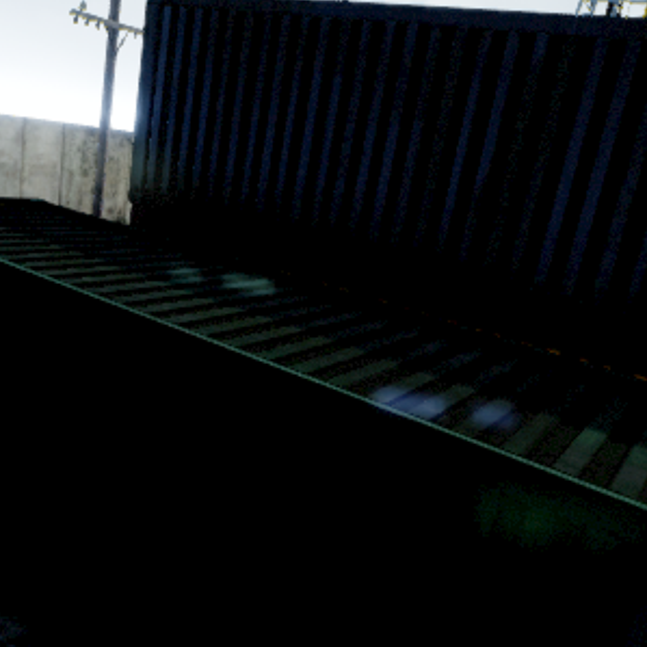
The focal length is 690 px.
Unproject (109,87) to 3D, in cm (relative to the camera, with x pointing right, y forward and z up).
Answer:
(-460, 1489, 505)

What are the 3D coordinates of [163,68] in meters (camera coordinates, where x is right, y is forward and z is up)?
(-2.31, 9.98, 3.66)

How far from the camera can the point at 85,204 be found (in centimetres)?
2056

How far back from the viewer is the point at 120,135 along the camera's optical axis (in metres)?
20.9

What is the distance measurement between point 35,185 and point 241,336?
633 inches

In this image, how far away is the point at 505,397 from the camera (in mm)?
4831

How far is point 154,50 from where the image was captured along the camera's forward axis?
9.95m

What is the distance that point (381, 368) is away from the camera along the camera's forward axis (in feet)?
16.3

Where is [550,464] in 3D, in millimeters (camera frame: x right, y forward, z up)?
(1267, 3871, -787)

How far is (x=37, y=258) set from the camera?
6.44 metres

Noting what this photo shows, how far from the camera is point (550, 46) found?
7180mm

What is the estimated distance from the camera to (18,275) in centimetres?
552

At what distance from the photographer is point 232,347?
4.50m
